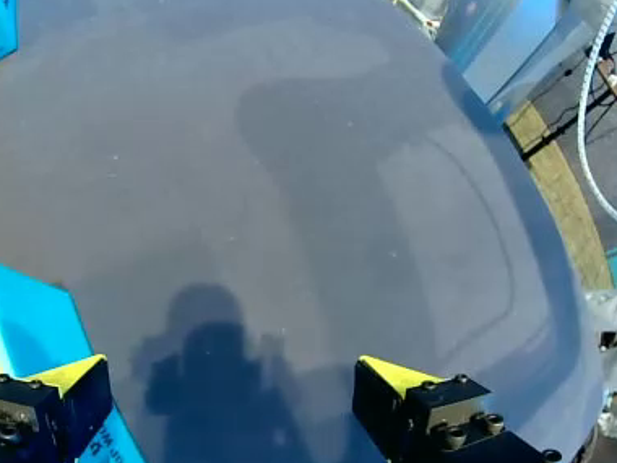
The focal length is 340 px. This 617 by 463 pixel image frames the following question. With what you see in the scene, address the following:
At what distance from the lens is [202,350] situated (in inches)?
11.28

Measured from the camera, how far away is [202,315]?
11.65 inches

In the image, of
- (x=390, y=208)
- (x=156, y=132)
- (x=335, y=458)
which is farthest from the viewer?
(x=390, y=208)

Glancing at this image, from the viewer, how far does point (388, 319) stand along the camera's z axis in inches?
13.46

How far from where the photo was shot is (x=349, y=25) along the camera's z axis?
479 mm

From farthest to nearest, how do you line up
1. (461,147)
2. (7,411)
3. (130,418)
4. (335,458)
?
(461,147) → (335,458) → (130,418) → (7,411)

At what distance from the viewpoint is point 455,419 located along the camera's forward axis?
2.83 inches

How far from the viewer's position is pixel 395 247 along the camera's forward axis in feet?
1.209

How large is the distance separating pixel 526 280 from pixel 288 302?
34.5cm

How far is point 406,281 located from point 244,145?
22.9 cm

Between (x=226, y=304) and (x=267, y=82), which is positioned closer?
(x=226, y=304)

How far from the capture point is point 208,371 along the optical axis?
0.282 m

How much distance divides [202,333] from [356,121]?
11.91 inches

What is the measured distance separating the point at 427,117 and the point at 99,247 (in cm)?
44.1

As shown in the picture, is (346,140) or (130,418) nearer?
(130,418)

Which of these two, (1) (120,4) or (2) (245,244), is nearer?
(2) (245,244)

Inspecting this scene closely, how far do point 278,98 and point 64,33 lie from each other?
35.3 cm

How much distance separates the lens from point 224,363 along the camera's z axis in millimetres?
288

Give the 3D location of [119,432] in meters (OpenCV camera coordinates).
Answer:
(-0.150, 0.174, 0.221)

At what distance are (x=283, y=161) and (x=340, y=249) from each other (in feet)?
0.365

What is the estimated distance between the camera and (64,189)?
29.4cm

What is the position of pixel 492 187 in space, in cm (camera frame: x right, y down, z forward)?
(26.9, -6.1, 44.2)

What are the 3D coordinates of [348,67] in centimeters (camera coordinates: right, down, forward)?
(6.4, -22.6, 44.1)
